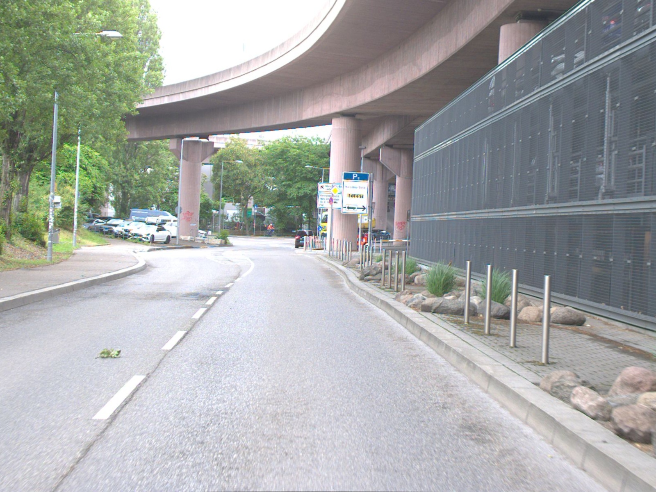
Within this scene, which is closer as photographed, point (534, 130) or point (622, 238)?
point (622, 238)

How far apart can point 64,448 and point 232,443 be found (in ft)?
3.86

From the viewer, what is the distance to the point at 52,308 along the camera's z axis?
2470 cm

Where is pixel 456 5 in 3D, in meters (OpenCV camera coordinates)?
(5.31, -9.90, 58.37)

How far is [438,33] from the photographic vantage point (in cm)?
6426

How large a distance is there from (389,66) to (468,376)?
65.2m

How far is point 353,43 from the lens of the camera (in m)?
74.0

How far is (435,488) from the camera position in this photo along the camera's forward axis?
26.8ft

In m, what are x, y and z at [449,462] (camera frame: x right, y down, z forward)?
(0.78, 1.38, 9.05)

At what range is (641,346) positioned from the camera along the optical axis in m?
19.1

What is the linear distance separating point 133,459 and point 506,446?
2653 mm

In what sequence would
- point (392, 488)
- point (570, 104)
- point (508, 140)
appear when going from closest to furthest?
point (392, 488)
point (570, 104)
point (508, 140)

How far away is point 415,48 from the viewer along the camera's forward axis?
70.9 meters

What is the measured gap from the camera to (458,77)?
6486 centimetres

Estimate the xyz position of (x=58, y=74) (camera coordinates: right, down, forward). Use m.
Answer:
(-8.32, -5.28, 43.28)

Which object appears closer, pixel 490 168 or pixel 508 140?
pixel 508 140

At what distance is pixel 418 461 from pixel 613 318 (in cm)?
1595

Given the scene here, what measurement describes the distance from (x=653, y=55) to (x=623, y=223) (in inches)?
121

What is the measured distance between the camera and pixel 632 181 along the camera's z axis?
77.4 ft

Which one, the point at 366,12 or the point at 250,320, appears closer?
the point at 250,320

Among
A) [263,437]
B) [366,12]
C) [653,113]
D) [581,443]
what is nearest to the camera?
[581,443]

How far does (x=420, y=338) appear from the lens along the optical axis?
19356 mm

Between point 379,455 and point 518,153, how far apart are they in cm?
2760
